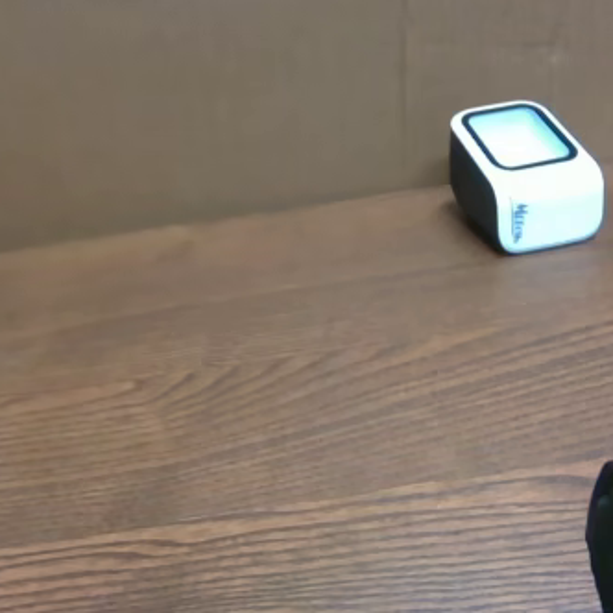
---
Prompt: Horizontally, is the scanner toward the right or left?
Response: Right.

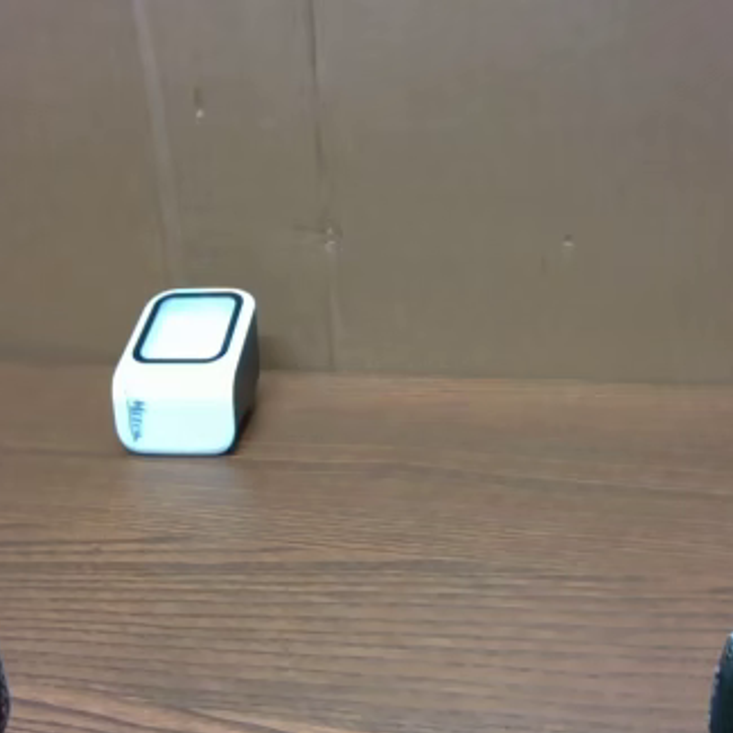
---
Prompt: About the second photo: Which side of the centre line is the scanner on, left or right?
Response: Left.

